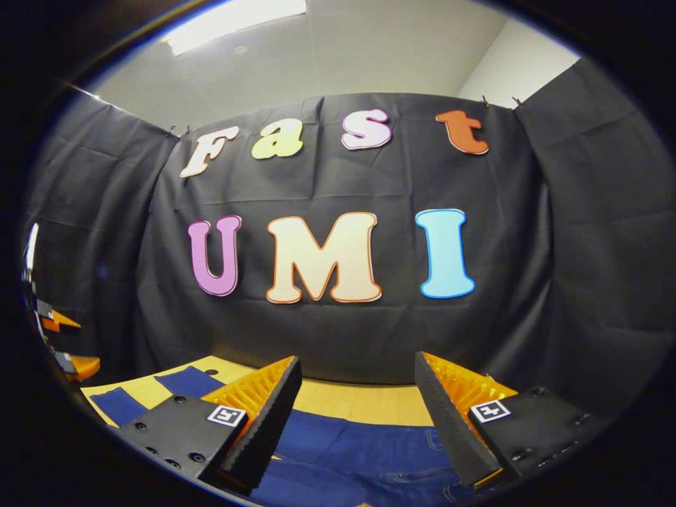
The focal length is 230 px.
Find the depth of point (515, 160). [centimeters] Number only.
63.0
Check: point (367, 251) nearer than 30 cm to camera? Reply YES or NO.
NO.
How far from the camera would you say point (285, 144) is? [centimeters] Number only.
81.9
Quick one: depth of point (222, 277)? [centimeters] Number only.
73.7
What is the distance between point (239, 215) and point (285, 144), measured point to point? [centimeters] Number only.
37.8
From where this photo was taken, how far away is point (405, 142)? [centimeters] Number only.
72.4
